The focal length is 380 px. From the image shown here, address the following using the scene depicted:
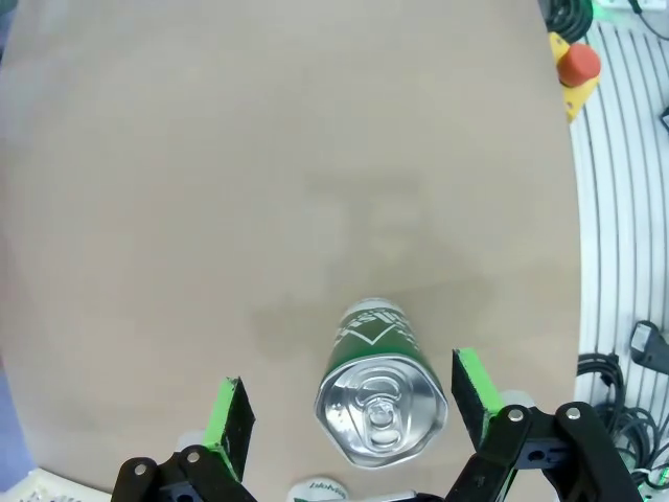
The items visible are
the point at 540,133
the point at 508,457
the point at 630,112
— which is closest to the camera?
the point at 508,457

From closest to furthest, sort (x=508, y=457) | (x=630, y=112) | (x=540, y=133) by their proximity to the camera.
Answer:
(x=508, y=457) → (x=540, y=133) → (x=630, y=112)

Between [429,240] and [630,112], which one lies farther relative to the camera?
[630,112]

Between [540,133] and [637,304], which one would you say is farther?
[637,304]

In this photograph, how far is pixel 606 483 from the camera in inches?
2.47

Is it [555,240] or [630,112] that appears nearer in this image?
[555,240]

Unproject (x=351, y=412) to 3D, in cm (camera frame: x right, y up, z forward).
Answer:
(0.4, -5.7, 14.4)

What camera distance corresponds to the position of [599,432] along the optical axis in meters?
0.080

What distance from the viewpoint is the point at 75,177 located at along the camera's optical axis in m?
0.284

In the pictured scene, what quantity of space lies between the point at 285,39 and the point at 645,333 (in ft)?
1.663

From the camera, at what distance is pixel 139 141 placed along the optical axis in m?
0.275

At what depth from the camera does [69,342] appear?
30.0 cm

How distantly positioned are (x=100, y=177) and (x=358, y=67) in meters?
0.240

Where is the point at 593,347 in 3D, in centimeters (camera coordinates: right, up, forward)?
(31.4, -9.7, 39.2)

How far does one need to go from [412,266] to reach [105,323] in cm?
27.7

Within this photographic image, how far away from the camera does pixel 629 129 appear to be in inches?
14.15

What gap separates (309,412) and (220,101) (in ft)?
0.857

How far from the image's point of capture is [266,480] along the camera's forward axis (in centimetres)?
30.2

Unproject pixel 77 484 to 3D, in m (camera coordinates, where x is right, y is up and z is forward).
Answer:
(-0.303, -0.246, 0.306)

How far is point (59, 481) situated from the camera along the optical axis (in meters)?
0.302

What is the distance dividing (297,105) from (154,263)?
173 mm

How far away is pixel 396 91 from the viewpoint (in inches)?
10.56

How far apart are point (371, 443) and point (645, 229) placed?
1.490 feet
